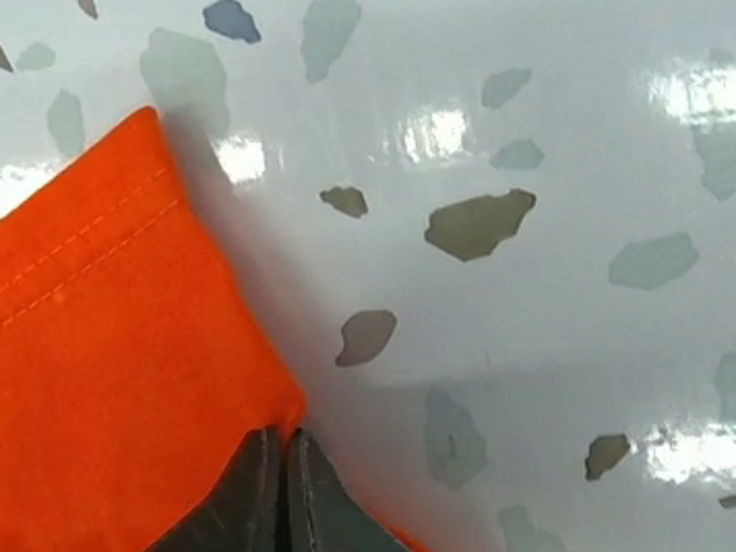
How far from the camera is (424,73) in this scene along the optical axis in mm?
144

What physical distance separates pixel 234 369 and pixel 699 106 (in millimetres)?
92

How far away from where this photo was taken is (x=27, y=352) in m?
0.162

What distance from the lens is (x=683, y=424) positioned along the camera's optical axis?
14.6cm

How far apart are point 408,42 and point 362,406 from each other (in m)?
0.066

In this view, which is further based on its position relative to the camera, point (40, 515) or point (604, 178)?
point (40, 515)

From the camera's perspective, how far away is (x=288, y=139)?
0.150 metres

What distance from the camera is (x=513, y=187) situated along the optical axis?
0.144 meters

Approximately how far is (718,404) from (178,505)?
10.3 cm

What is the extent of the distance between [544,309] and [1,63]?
0.114 meters

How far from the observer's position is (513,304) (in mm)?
147

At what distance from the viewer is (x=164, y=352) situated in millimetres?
158

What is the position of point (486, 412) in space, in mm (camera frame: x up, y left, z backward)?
(-25, -22, -152)

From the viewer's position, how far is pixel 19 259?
16.1 cm

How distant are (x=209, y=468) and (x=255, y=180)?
0.057 m

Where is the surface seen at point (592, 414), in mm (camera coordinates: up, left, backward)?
(-25, -40, -148)

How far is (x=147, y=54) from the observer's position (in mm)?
152

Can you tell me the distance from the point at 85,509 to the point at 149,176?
71 mm

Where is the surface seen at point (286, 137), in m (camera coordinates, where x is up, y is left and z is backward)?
(0.025, 0.015, -0.150)
